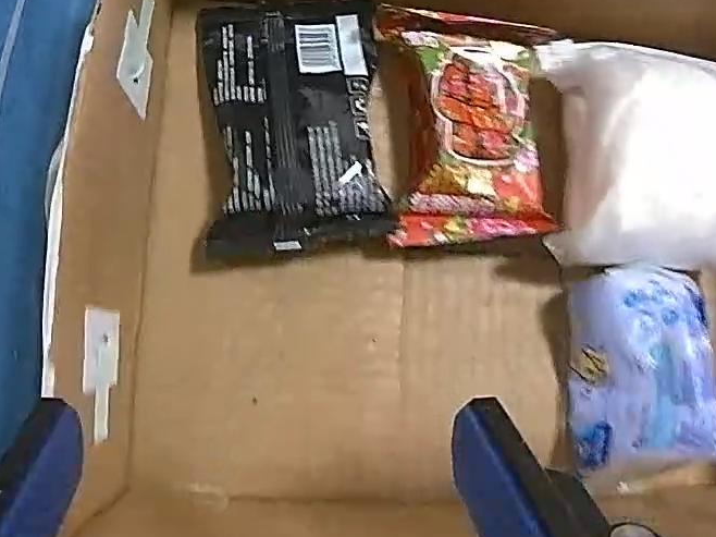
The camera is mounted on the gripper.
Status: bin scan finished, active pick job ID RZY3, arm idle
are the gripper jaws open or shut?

The jaws are open, with nothing held between them.

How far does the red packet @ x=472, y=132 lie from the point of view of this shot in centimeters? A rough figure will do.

about 28 cm

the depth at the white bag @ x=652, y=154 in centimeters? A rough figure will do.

about 25 cm

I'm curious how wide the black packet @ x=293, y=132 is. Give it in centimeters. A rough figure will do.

about 7 cm

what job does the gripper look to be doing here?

It looks to be picking or placing packaged items in a cardboard box.

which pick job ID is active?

The active pick job ID is RZY3.

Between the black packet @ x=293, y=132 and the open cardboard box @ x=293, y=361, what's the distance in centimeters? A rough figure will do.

about 10 cm

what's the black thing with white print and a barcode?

It's a sealed packet, seen from its printed back side.

